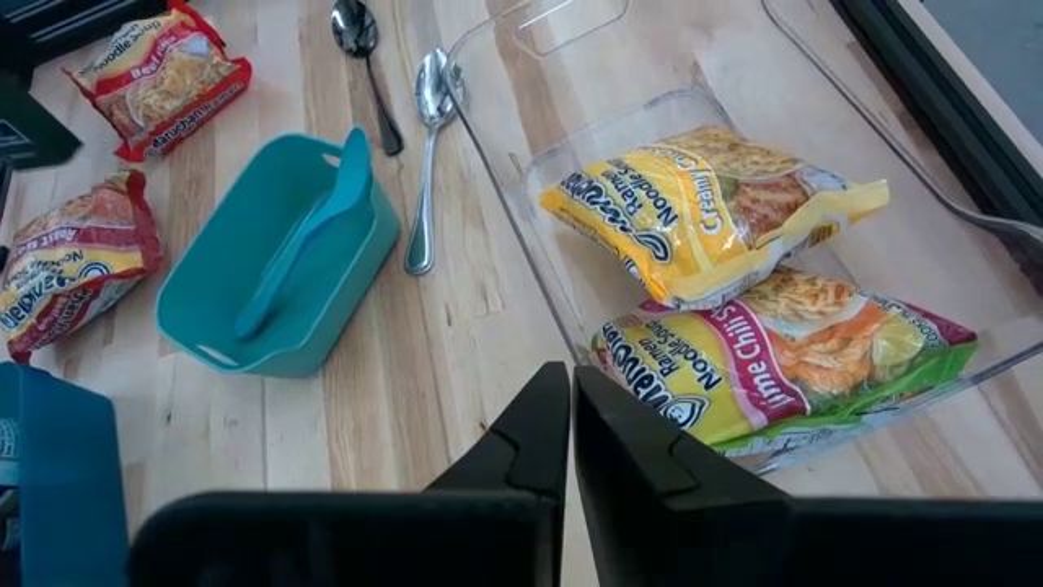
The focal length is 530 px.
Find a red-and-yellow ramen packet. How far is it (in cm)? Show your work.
Location: (160, 80)
Edge pixels: (108, 119), (216, 32)
Size in pixels = √((216 − 108)² + (119 − 32)²) = 139 px
Actual size ≈ 11.8 cm
Distance from the camera = focal length × actual size / size in pixels = 530 × 11.8 / 139 = 45.0 cm
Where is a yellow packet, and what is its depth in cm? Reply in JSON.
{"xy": [704, 204], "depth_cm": 24.1}
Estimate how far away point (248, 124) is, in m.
0.463
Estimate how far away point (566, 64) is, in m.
0.399
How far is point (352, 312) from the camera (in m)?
0.364
